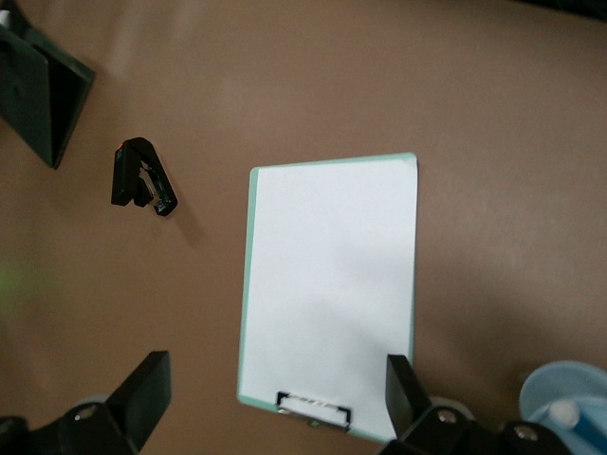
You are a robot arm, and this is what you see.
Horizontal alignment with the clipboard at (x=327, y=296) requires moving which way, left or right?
Right
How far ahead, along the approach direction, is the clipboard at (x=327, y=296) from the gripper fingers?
26cm
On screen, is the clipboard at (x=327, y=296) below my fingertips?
No
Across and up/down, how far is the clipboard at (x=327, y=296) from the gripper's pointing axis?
Right by 4cm; down by 5cm
